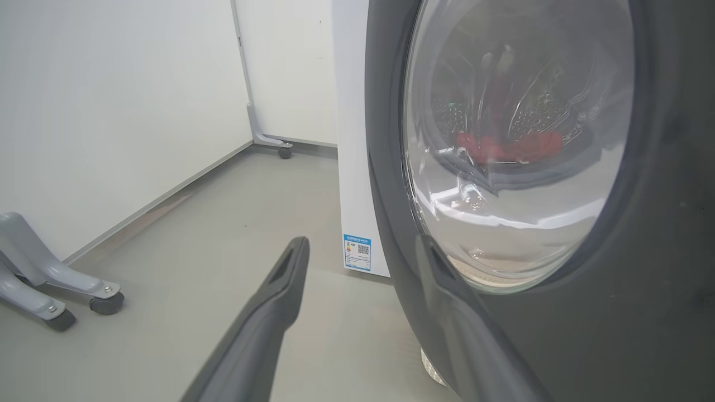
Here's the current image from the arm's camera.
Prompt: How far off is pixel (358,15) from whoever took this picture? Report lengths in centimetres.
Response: around 38.9 cm

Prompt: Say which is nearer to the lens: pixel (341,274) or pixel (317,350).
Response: pixel (317,350)

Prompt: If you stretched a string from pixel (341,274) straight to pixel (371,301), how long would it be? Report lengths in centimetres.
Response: around 9.4 cm

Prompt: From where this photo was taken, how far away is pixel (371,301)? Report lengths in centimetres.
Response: around 59.4 cm

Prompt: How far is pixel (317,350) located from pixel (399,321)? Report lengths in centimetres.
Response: around 17.5 cm

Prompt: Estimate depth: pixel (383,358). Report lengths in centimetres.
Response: around 50.7 cm

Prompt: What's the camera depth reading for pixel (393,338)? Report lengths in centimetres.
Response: around 53.7 cm

